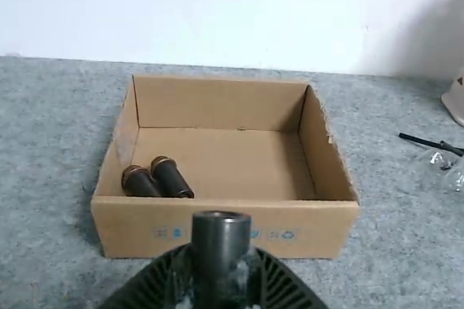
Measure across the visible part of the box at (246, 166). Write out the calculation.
Real span: about 15.3 cm
Endpoints: (102, 166), (345, 167)
Apparent span = sqrt((345 - 102)^2 + (167 - 166)^2) = 243 px
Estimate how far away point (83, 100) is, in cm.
35.9
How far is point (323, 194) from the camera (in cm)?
27.2
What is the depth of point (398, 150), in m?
0.34
